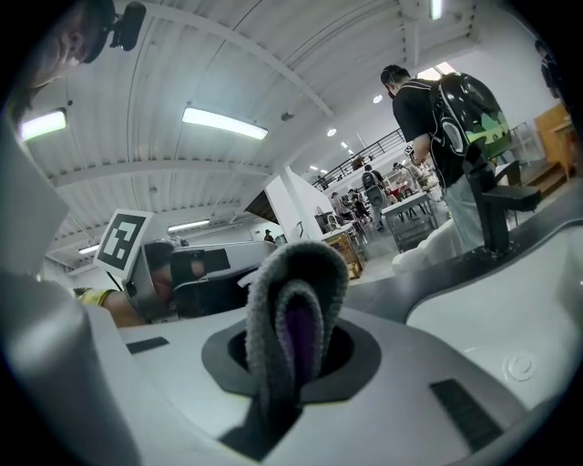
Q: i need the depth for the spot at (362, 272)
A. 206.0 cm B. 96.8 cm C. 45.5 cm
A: A. 206.0 cm
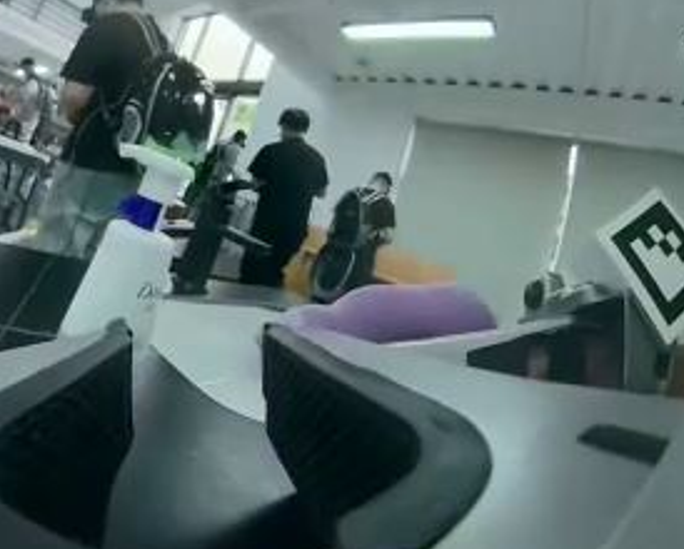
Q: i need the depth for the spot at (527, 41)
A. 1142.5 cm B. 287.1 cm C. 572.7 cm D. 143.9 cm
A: B. 287.1 cm
